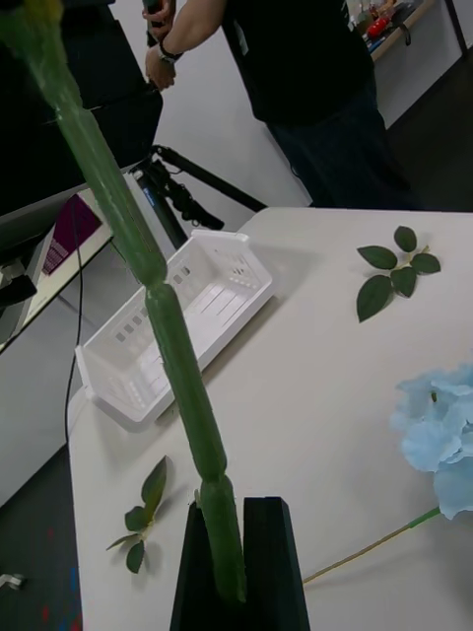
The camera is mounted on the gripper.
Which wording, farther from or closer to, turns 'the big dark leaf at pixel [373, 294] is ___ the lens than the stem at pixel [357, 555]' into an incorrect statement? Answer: closer to
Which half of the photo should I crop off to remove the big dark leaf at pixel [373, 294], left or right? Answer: right
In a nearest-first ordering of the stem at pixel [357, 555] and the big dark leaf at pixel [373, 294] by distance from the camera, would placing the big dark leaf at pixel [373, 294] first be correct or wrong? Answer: wrong
